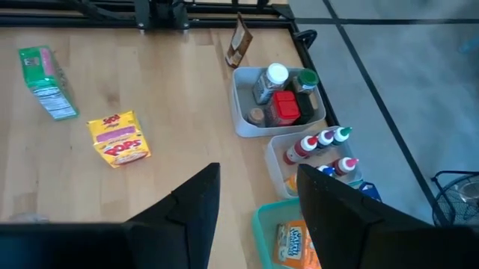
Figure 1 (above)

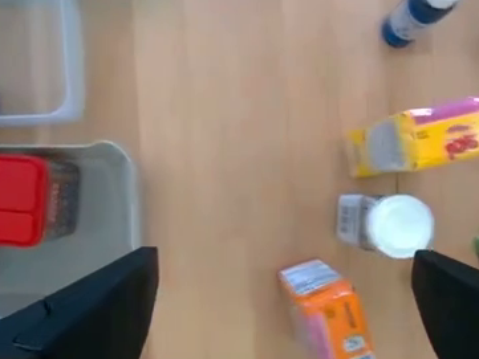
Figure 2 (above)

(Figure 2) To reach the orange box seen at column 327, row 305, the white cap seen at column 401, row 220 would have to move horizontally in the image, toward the left.
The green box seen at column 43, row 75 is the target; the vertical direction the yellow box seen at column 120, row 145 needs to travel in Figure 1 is up.
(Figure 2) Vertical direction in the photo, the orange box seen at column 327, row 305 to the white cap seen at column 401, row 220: up.
